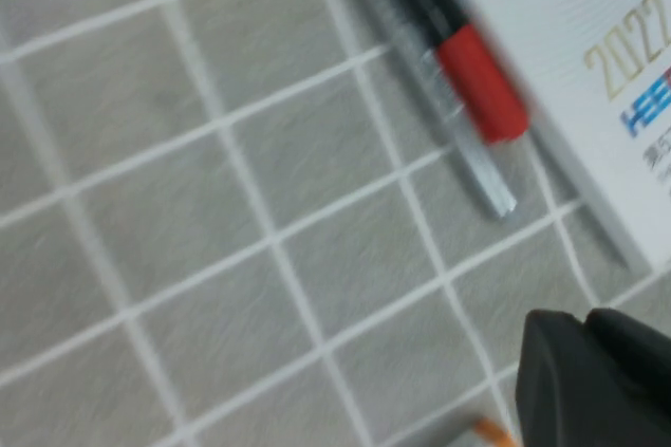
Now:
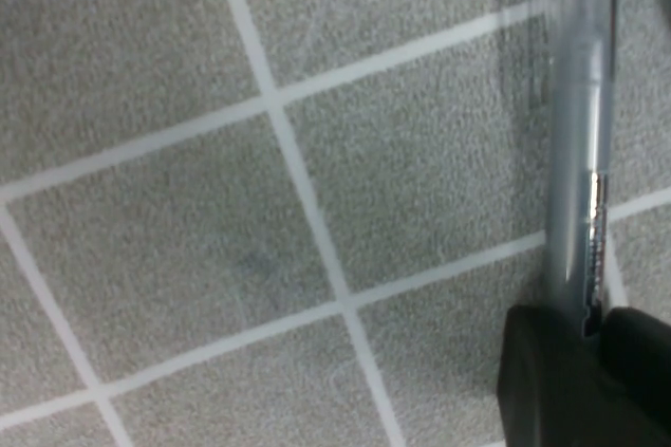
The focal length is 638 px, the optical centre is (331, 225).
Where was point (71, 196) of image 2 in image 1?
[42, 63]
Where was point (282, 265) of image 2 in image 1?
[176, 102]
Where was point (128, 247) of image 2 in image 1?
[79, 94]
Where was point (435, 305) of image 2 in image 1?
[271, 122]
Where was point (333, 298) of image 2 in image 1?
[209, 121]
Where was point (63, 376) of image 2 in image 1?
[41, 185]
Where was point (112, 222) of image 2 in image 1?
[68, 79]
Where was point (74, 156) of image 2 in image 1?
[43, 39]
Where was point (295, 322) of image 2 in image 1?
[188, 138]
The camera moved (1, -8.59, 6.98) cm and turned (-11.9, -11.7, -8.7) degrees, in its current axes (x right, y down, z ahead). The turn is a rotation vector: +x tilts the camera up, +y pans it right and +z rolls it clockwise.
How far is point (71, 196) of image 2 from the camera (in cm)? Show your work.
Match in image 1: (42, 63)
Lens distortion: small
Corrected for the turn = (42, 63) rotated by (11.9, 11.7, 8.7) degrees = (208, -106)
Disparity in y = -106 − 196 = -302 px
Pixels from centre = -106 − 225 = -331 px
Depth = (focal length × move down − pixels from centre × move ahead) / disparity = (638 × (-8.59) − (-331) × 6.98) / (-302) = (-5480.42 − (-2310.38)) / (-302) = -3170.04 / (-302) = 10.5 cm
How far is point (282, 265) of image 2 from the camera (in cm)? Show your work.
Match in image 1: (176, 102)
Lens distortion: small
Corrected for the turn = (176, 102) rotated by (11.9, 11.7, 8.7) degrees = (335, -52)
Disparity in y = -52 − 265 = -317 px
Pixels from centre = -52 − 225 = -277 px
Depth = (focal length × move down − pixels from centre × move ahead) / disparity = (638 × (-8.59) − (-277) × 6.98) / (-317) = (-5480.42 − (-1933.46)) / (-317) = -3546.96 / (-317) = 11.2 cm
